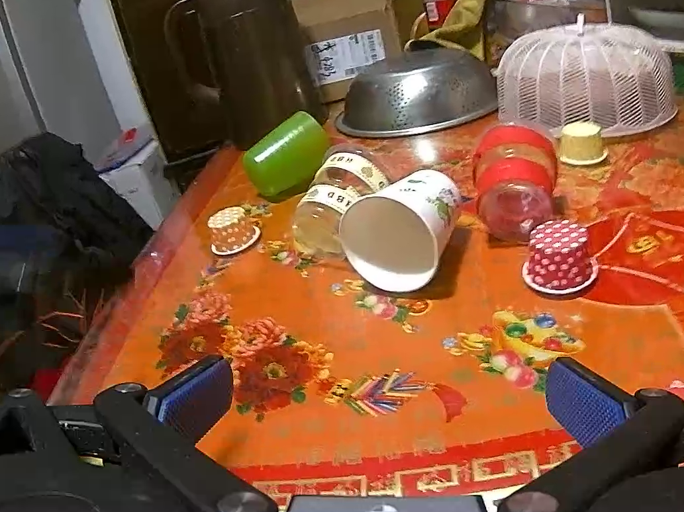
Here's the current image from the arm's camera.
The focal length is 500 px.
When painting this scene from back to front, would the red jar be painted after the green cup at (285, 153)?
yes
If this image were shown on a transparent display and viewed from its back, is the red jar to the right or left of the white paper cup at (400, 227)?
left
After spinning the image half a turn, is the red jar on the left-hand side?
yes
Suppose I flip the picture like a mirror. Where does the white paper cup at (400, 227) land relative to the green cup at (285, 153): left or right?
left
